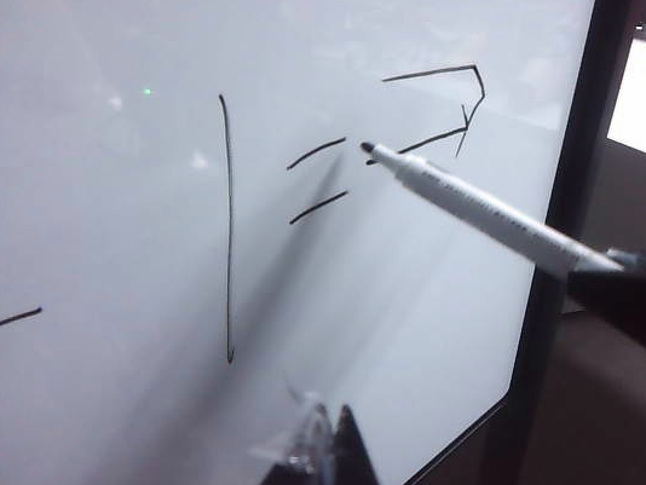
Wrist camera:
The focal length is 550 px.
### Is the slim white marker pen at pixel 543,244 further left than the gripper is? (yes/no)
No

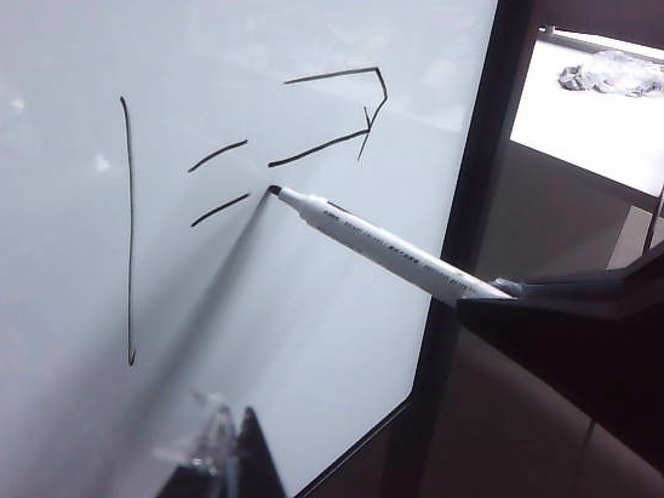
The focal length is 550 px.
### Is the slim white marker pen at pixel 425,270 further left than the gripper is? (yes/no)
No

